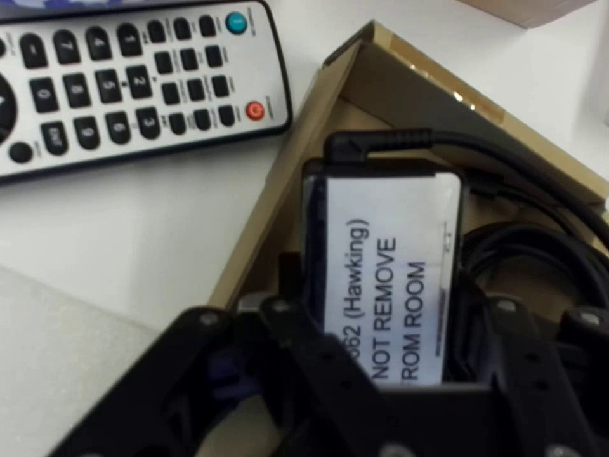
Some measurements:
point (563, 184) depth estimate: 20.8 centimetres
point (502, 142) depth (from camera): 19.7 centimetres
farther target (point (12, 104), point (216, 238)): point (216, 238)
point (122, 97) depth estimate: 16.5 centimetres
